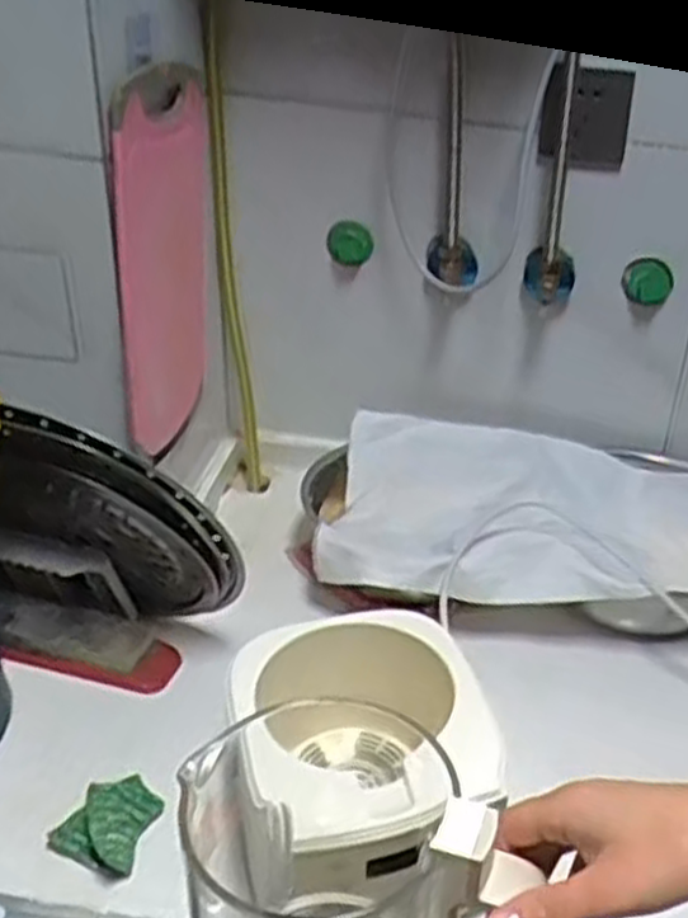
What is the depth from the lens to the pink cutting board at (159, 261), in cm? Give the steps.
Edge pixels: (159, 63), (159, 456)
Physical size across the view ≈ 35.6 cm
Size in pixels = 456 - 63 = 393 px
Focal length ≈ 1000 px
Depth = focal length · physical size / size in pixels = 1000 · 35.6 / 393 = 90.6 cm
